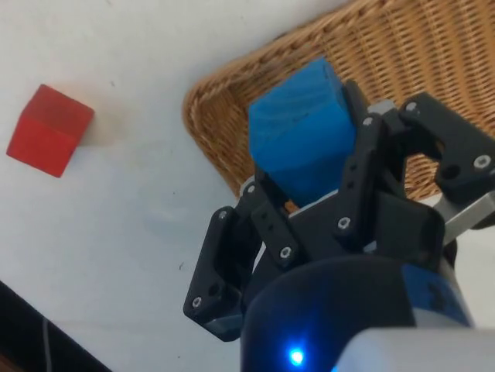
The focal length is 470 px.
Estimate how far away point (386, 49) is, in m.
0.375
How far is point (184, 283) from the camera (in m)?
0.595
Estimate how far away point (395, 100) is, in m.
0.401
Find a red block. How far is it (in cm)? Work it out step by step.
Location: (49, 131)
Opposite edges: (32, 166), (66, 96)
Apparent span = sqrt((66 - 32)**2 + (166 - 96)**2) = 78 px
True span ~ 6.7 cm
Distance = focal length * true span / apparent span = 470 * 6.7 / 78 = 40.4 cm
